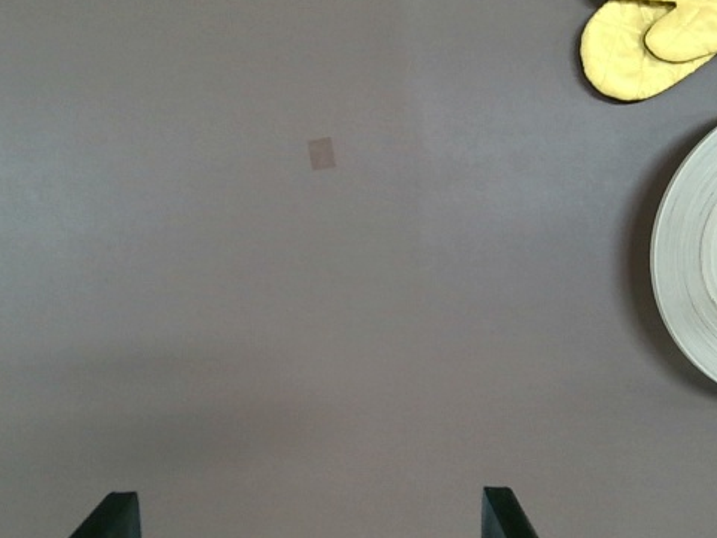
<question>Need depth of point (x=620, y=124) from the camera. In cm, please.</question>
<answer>57.7 centimeters.</answer>
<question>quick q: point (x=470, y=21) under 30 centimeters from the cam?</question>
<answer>No.</answer>
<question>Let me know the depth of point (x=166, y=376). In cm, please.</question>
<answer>58.0 centimeters.</answer>
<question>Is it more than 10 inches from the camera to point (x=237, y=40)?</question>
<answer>Yes.</answer>
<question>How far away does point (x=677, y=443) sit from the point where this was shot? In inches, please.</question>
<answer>23.2 inches.</answer>
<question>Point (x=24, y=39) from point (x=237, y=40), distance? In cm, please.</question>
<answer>21.1 centimeters.</answer>
